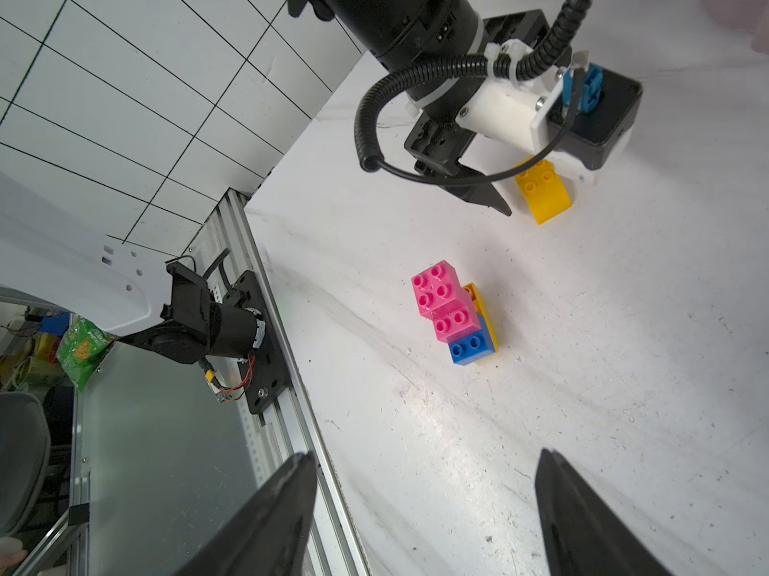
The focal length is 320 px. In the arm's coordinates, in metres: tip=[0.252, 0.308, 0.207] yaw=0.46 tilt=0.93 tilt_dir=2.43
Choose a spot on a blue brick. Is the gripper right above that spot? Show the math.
Blue brick: at (468, 349)
Spot straight below the gripper: (539, 442)
Gap right in the image ≈ -0.041 m
Gap up in the image ≈ 0.065 m
Image right, in the arm's axes = (cos(yaw), sin(yaw)) = (cos(0.46), sin(0.46)) = (0.896, 0.444)
Image up, in the arm's axes = (-sin(yaw), cos(yaw)) = (-0.444, 0.896)
Move = gap right * image right + gap up * image up = -0.041 * (0.896, 0.444) + 0.065 * (-0.444, 0.896) = (-0.066, 0.040) m
Goal = tip + move = (0.252, 0.308) + (-0.066, 0.040) = (0.186, 0.348) m
Length of the move = sqrt((-0.066)^2 + 0.040^2) = 0.077 m
Lined up (within 0.02 m)? 0.077 >= 0.02, so no
